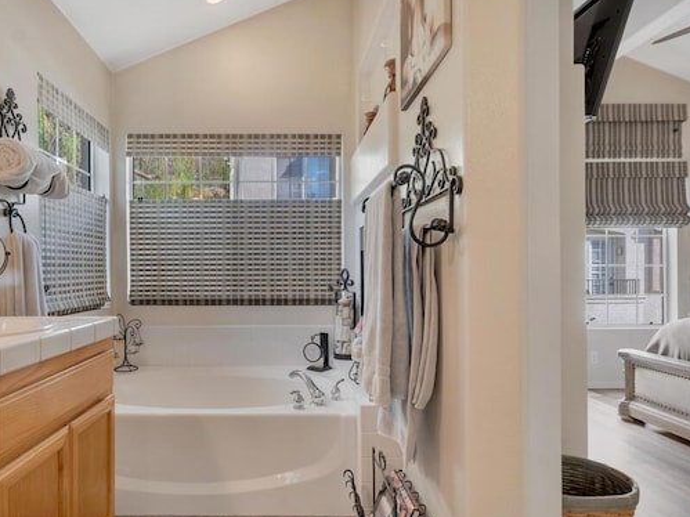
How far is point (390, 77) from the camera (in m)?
1.983
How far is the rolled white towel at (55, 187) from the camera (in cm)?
218.9
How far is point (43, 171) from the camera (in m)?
1.978
